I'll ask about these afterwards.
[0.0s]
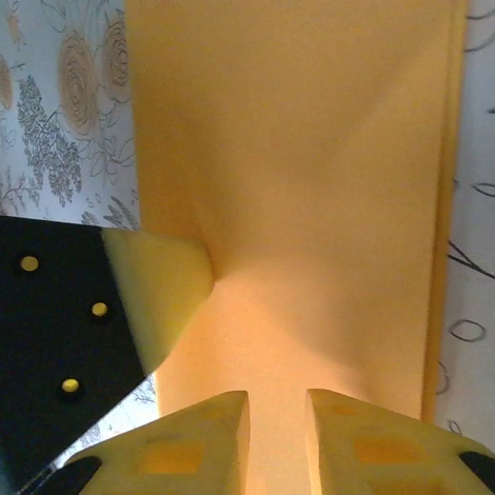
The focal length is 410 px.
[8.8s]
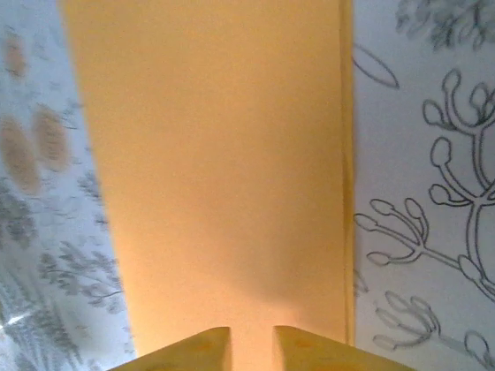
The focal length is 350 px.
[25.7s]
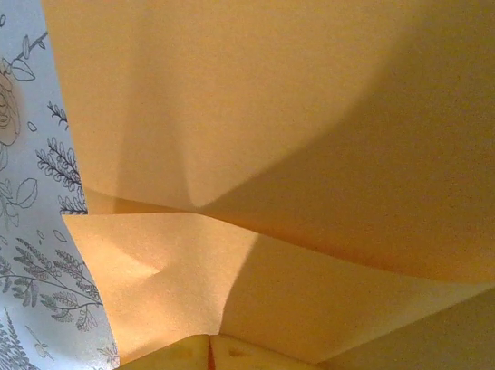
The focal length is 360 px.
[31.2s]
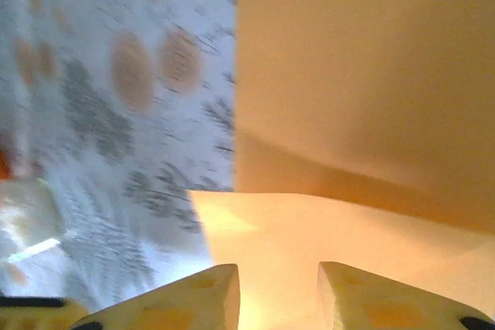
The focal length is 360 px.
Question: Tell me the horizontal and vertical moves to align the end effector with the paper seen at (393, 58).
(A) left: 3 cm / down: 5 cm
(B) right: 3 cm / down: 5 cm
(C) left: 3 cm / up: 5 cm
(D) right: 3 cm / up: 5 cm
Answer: (D) right: 3 cm / up: 5 cm

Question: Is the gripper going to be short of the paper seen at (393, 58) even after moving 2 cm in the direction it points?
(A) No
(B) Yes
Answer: (B) Yes

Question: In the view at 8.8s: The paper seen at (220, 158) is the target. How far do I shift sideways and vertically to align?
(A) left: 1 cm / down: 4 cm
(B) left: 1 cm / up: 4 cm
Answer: (B) left: 1 cm / up: 4 cm

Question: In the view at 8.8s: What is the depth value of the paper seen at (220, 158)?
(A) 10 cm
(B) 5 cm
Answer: (A) 10 cm

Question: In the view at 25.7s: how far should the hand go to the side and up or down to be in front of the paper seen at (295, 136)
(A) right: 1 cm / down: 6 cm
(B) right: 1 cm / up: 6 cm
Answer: (B) right: 1 cm / up: 6 cm

